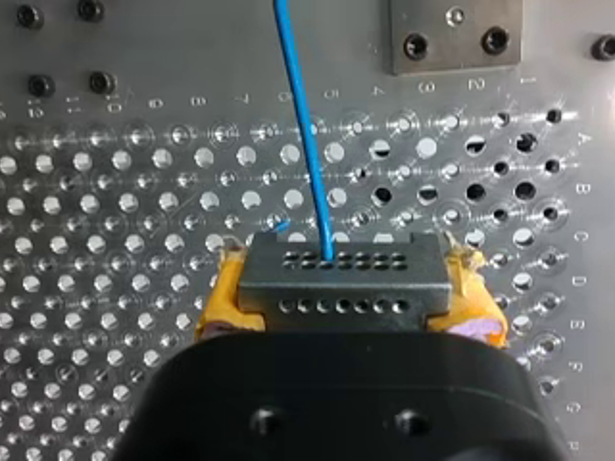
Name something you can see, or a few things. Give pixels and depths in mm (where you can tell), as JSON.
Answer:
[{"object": "grey connector", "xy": [341, 275], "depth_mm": 120}, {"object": "blue cable", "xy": [304, 125]}]

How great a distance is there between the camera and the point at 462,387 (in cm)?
7.6

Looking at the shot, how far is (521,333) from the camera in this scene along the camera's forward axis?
0.844 ft

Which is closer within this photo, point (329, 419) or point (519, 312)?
point (329, 419)

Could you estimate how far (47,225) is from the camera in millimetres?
296

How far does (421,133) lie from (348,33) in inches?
2.05

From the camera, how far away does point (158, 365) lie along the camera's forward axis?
0.993ft

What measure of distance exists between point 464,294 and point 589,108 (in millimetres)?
149

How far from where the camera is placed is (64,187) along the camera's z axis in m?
0.290

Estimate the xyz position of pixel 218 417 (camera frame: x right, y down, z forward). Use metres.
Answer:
(-0.011, 0.024, 0.074)

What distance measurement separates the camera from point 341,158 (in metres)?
0.256

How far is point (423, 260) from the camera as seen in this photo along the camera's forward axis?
0.124 m

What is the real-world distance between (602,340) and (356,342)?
20.9 centimetres

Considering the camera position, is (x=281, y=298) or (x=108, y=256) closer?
(x=281, y=298)

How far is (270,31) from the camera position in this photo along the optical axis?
0.819 ft

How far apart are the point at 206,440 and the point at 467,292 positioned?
70 mm

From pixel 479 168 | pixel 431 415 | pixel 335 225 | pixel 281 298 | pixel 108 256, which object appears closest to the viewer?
pixel 431 415

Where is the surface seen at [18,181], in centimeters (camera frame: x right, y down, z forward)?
(-14.2, -2.4, 29.3)
